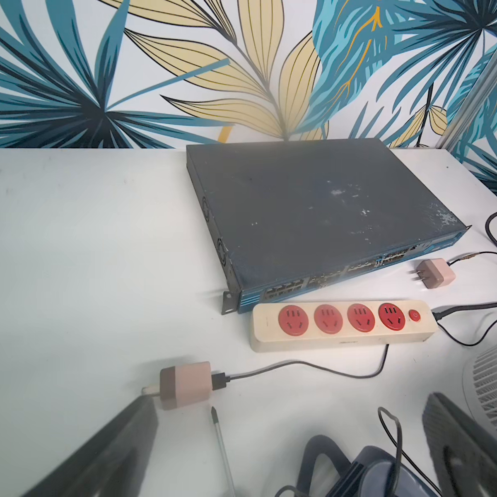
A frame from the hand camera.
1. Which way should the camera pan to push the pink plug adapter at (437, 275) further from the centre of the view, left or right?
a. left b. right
a
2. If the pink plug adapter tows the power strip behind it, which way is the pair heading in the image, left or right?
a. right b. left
a
